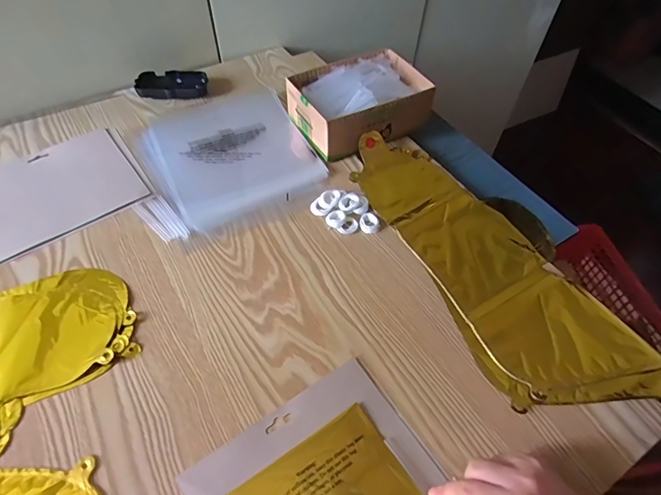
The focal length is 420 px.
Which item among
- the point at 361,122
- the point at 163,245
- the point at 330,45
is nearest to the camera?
the point at 163,245

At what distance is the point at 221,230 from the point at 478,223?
33.2cm

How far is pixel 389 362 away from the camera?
17.08 inches

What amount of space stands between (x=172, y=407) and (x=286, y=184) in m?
0.318

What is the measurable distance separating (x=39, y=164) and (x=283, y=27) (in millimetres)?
716

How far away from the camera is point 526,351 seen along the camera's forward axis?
443 mm

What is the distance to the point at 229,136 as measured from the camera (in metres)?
0.627

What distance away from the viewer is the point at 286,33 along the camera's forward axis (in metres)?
1.085

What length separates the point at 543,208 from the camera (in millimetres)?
621

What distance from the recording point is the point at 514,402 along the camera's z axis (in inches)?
16.21

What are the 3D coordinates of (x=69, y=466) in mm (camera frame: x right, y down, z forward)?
(-229, 193, 368)

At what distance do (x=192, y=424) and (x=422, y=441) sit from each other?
0.705 feet

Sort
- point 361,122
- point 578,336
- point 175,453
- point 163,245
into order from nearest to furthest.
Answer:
point 175,453 → point 578,336 → point 163,245 → point 361,122

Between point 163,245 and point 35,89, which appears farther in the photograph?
point 35,89

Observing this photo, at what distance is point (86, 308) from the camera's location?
46.0cm

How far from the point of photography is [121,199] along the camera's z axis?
0.560 metres

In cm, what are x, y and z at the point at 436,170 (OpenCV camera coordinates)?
(15.4, -11.2, 60.7)

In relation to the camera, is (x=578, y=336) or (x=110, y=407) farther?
(x=578, y=336)

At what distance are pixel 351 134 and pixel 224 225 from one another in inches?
8.57

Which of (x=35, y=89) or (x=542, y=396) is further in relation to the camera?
(x=35, y=89)

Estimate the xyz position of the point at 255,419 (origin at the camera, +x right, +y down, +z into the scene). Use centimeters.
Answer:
(-7.1, 16.2, 39.6)

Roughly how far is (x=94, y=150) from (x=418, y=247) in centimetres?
48.7

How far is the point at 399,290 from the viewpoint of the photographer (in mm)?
484
